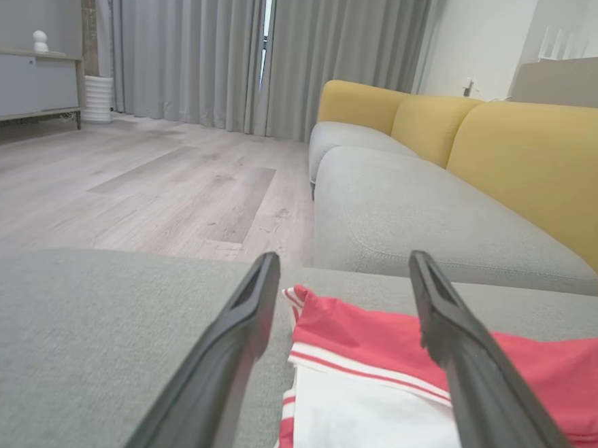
Prompt: Distance of the spot at (299, 44) relative to the yellow backrest located at (586, 179)?
(a) 1.0 m (b) 3.1 m (c) 0.5 m (d) 1.7 m
Response: (b) 3.1 m

Prompt: Estimate the distance from the camera to the garment located at (553, 378).
(a) 0.2 m (b) 0.5 m
Response: (a) 0.2 m

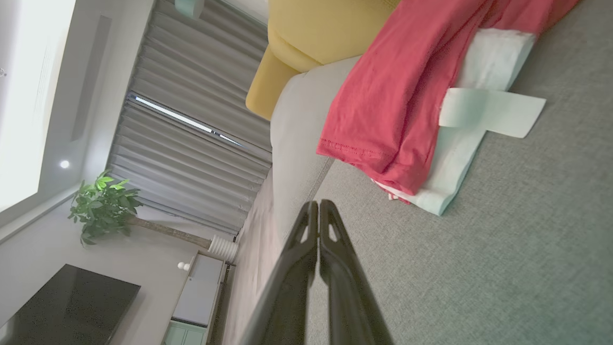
Prompt: Distance of the garment located at (400, 98) relative to the spot at (264, 77)?
(a) 2.6 m (b) 4.8 m
Response: (a) 2.6 m

Prompt: Estimate the distance from the camera to the garment located at (400, 98).
(a) 0.4 m (b) 0.2 m
Response: (b) 0.2 m

